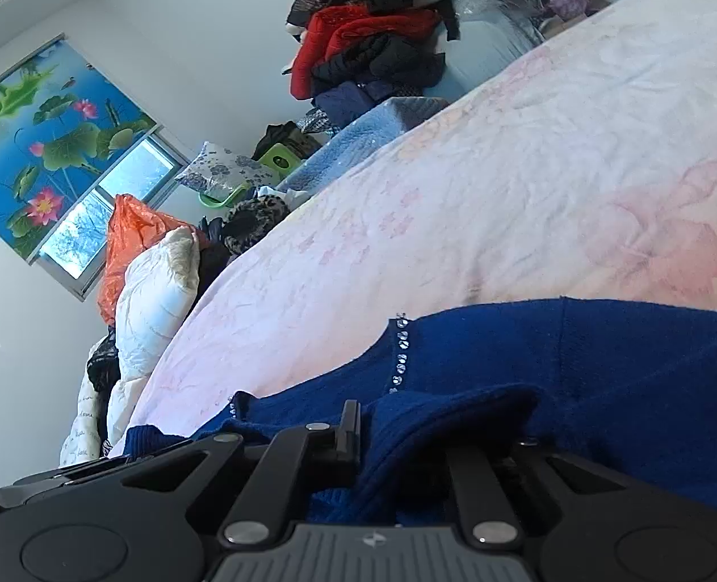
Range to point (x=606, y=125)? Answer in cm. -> Close to 22.1 cm.
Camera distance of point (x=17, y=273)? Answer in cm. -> It's roughly 175.4 cm from the lens.
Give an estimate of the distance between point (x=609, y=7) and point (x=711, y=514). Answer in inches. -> Roughly 19.6 in in a straight line.
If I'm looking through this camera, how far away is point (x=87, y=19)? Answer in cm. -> The camera is 218.0 cm from point (x=87, y=19).
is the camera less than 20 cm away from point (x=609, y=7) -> Nope
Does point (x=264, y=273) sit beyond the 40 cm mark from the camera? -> Yep
